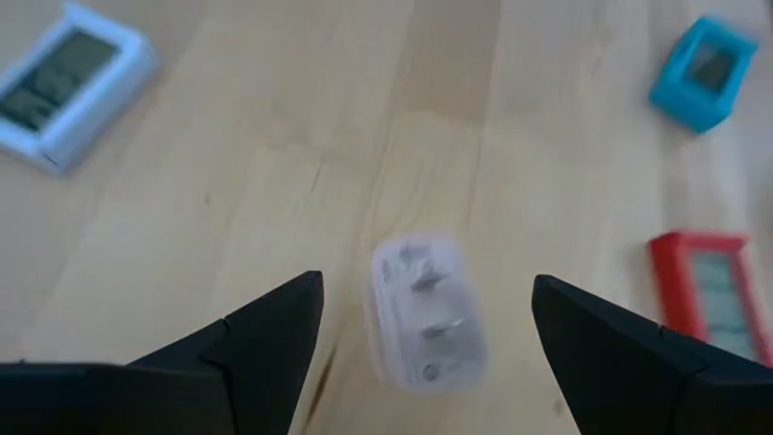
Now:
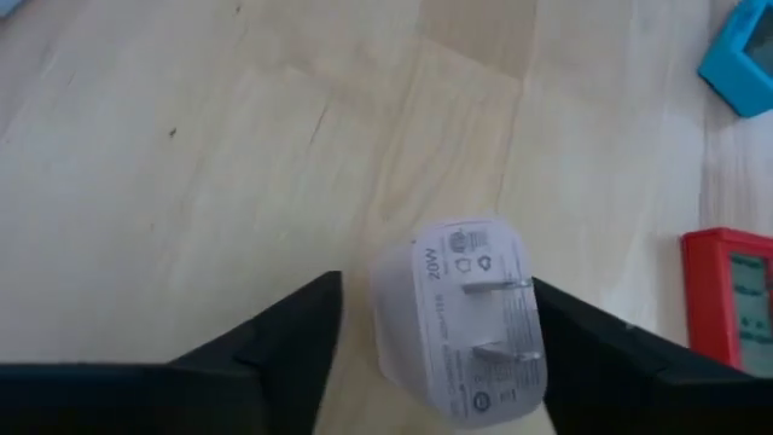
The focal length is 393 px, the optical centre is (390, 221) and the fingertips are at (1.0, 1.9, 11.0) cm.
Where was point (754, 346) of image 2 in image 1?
[727, 336]
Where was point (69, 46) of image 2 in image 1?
[134, 150]
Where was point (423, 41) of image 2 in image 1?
[395, 109]
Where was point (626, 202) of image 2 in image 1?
[588, 217]
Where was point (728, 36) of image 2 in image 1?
[670, 67]
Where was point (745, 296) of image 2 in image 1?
[714, 292]
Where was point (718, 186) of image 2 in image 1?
[681, 196]
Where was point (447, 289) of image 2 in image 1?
[399, 289]
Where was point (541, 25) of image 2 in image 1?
[496, 81]
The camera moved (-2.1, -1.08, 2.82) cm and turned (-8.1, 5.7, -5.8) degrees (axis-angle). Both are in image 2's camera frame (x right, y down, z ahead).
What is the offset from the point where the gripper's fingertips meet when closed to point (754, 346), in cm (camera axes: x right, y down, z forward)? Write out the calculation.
In image 1: (727, 336)
Lens distortion: small
With the camera's turn undone = (727, 336) rotated by (8.1, -5.7, 5.8) degrees = (646, 300)
Disparity in x = 646 - 754 = -108 px
Pixels from centre = 646 - 390 = 256 px
Depth = (focal length * move right - pixels from centre * move ahead) / disparity = (393 * (-2.1) - 256 * 2.82) / (-108) = (-825.3 - 721.92) / (-108) = -1547.22 / (-108) = 14.3 cm
Right of the camera ~ 13.4 cm
Down from the camera ~ 4.6 cm
From the fingertips = (right, down, depth) - fingertips = (13.4, 4.6, 14.3) - (1.0, 1.9, 11.0) = (12.4, 2.7, 3.3) cm
Is that point where the fingertips would close? no
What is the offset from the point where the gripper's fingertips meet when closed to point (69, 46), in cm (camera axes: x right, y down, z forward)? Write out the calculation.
In image 1: (134, 150)
Lens distortion: small
With the camera's turn undone = (134, 150) rotated by (8.1, -5.7, 5.8) degrees = (74, 52)
Disparity in y = 52 - 46 = 6 px, too small to triangulate
Estimated depth ~ 11.0 cm
Right of the camera ~ -9.1 cm
Down from the camera ~ -5.0 cm
From the fingertips = (right, down, depth) - fingertips = (-9.1, -5.0, 11.0) - (1.0, 1.9, 11.0) = (-10.1, -6.9, 0.0) cm
Is that point where the fingertips would close? no
